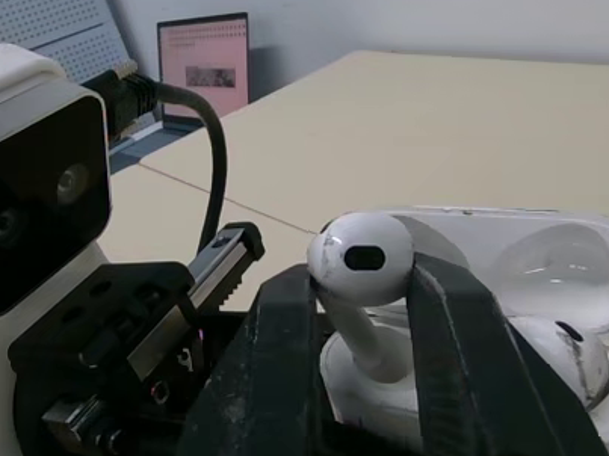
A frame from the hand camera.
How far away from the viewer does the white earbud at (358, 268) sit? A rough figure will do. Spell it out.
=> Ninety-five millimetres
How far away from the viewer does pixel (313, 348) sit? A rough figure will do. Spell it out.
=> Seventy-four millimetres
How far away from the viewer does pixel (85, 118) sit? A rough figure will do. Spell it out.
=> One hundred twenty-seven millimetres
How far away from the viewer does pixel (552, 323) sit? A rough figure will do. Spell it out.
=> One hundred millimetres
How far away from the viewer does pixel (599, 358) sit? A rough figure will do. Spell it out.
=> Ninety-four millimetres
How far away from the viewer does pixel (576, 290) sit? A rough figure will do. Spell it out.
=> One hundred nine millimetres
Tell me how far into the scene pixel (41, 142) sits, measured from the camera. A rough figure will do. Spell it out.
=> One hundred nineteen millimetres
